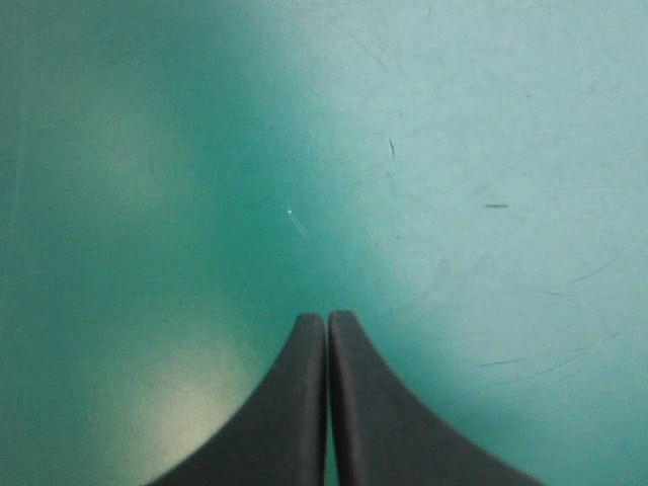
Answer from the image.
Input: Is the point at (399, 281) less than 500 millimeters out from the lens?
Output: yes
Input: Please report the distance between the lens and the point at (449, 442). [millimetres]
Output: 66
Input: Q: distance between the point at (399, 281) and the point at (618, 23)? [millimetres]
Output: 148
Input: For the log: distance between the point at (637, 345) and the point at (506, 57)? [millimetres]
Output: 130
